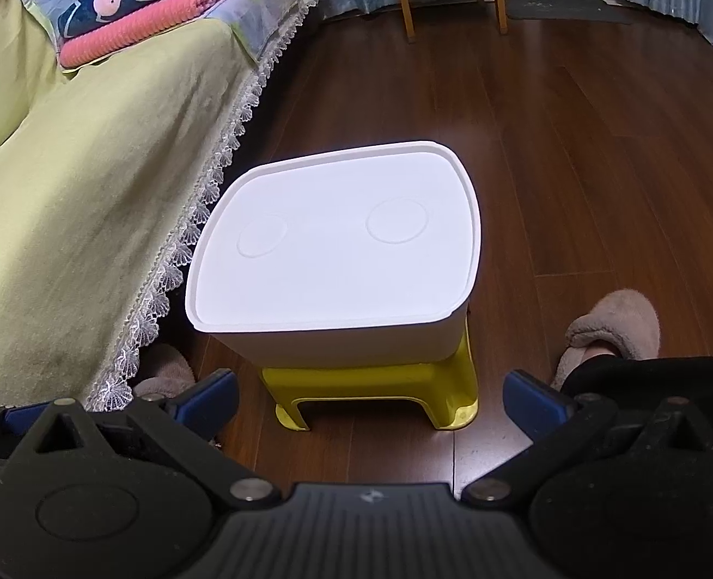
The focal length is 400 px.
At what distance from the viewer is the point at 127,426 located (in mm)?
79

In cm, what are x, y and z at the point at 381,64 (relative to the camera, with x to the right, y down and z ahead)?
(7.8, -77.0, 123.3)

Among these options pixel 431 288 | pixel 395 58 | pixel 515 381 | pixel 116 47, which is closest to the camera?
pixel 515 381

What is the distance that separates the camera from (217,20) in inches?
30.79

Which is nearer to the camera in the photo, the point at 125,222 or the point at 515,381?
the point at 515,381

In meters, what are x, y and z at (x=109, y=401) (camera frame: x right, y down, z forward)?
(-0.353, 0.161, 0.484)

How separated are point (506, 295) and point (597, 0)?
1893 mm

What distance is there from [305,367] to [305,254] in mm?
127

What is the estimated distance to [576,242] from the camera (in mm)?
650

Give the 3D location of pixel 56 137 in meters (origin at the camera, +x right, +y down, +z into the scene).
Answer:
(-0.473, -0.230, 0.471)

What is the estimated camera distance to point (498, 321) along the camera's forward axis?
1.983ft

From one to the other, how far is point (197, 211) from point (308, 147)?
1.356 feet

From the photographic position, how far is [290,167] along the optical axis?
0.48 metres

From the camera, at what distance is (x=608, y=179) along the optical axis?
0.71 m

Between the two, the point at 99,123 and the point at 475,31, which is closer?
the point at 99,123

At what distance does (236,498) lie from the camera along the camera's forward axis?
5.7 cm

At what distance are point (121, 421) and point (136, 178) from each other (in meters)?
0.59

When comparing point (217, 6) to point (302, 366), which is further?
point (217, 6)

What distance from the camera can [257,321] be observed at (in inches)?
14.38

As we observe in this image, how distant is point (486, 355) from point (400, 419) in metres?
0.16

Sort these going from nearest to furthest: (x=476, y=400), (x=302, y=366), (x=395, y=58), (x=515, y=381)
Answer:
(x=515, y=381), (x=302, y=366), (x=476, y=400), (x=395, y=58)

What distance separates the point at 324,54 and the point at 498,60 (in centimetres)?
68.9

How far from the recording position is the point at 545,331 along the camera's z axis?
0.57 metres
